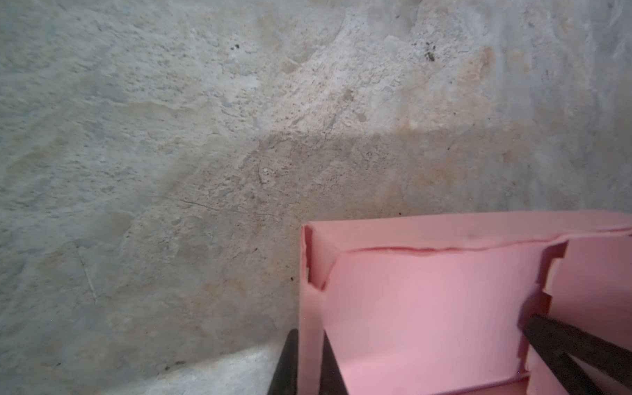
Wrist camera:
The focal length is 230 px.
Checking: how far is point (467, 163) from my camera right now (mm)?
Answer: 158 mm
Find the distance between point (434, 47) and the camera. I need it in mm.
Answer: 151 mm
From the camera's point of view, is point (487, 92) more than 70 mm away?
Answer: yes
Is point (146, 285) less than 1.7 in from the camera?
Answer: no
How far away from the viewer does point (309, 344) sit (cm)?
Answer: 7.9 cm
